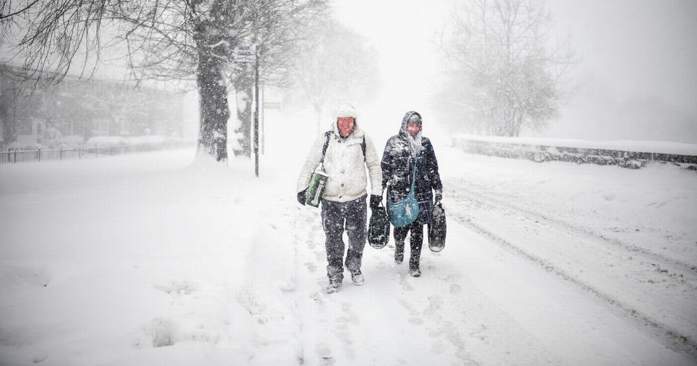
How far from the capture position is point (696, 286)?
411cm

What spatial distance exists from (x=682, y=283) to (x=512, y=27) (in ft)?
71.4

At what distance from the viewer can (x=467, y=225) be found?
271 inches

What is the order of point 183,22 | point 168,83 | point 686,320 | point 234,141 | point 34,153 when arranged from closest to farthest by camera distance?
point 686,320, point 183,22, point 234,141, point 34,153, point 168,83

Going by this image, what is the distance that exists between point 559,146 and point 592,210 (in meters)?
5.42

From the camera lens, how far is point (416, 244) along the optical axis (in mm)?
4465

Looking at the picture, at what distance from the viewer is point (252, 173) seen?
11156 millimetres

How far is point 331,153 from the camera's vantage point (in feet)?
13.3

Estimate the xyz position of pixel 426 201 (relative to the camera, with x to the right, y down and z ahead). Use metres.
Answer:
(1.01, 0.25, 4.48)

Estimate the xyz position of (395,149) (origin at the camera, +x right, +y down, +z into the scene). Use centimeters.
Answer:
(59, -42, 438)

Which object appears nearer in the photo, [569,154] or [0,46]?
[0,46]

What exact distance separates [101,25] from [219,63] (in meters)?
3.77

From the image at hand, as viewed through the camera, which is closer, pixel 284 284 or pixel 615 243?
pixel 284 284

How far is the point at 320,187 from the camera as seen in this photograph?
12.9 ft

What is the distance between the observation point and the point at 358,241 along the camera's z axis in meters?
4.14

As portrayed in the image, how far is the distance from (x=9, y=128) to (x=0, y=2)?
28.4m

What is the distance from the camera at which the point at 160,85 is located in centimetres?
3812

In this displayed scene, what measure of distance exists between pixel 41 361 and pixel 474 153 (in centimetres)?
1919

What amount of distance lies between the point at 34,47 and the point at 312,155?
194 inches

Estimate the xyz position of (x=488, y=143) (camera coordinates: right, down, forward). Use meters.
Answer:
(7.09, -2.01, 17.44)

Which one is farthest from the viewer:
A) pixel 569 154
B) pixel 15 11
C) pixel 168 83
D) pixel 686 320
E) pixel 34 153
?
pixel 168 83

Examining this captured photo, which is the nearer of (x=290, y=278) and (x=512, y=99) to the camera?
(x=290, y=278)

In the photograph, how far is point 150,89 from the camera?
36031 millimetres
